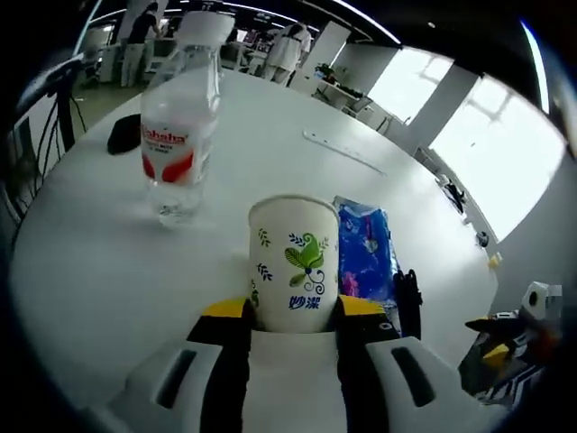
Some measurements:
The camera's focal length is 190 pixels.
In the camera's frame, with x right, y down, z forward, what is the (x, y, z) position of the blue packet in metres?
[0.088, 0.055, 0.210]
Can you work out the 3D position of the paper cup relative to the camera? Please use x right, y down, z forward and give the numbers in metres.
[0.000, 0.007, 0.104]
